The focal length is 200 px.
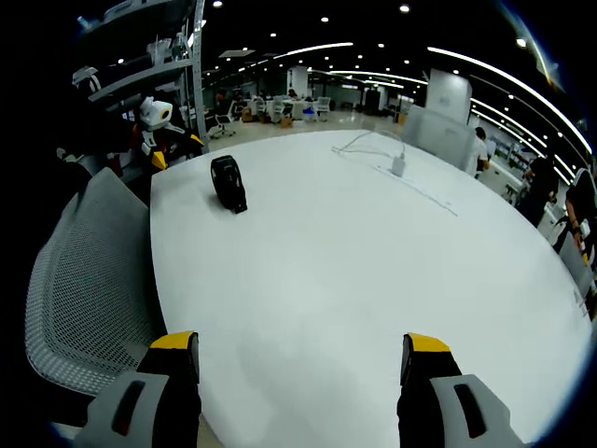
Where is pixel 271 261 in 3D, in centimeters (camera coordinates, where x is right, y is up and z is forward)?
(-3.7, -3.1, 24.2)

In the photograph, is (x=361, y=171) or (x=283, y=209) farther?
(x=361, y=171)

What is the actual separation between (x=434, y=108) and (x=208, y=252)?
5189mm

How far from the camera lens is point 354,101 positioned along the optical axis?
15.621 ft

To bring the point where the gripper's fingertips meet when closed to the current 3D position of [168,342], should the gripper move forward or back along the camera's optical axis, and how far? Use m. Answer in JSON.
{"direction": "back", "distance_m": 0.043}

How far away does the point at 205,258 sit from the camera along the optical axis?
0.799 feet

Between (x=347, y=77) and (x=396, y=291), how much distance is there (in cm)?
650.3

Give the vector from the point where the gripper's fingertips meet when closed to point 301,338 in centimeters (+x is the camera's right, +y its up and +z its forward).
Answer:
(-0.4, -3.6, 4.7)

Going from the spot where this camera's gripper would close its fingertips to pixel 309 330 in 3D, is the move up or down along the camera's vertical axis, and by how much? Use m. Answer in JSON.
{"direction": "down", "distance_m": 0.030}

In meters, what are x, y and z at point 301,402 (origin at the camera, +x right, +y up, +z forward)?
(0.000, -0.142, 0.125)

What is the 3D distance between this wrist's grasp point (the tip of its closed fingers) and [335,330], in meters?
0.068

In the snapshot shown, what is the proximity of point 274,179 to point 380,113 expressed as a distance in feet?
19.650

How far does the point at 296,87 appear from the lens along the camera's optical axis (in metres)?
4.585

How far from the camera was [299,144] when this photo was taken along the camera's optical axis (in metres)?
0.595

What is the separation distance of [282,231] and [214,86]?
19.269 feet

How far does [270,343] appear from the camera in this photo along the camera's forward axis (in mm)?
168

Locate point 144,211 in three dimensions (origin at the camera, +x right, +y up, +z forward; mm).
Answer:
(-368, 60, 353)

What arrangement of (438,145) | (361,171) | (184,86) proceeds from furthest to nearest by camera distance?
(184,86), (438,145), (361,171)

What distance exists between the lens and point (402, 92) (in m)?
3.850

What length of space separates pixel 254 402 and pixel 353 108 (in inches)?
251.33

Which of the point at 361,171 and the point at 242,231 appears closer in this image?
the point at 242,231

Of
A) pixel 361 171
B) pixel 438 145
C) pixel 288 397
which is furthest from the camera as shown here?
pixel 438 145

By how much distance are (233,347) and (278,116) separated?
15.887 feet

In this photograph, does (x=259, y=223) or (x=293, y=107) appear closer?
(x=259, y=223)

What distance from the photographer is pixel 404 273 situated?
0.230m

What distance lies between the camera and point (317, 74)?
4375 mm

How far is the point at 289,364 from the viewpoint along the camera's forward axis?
15.2cm
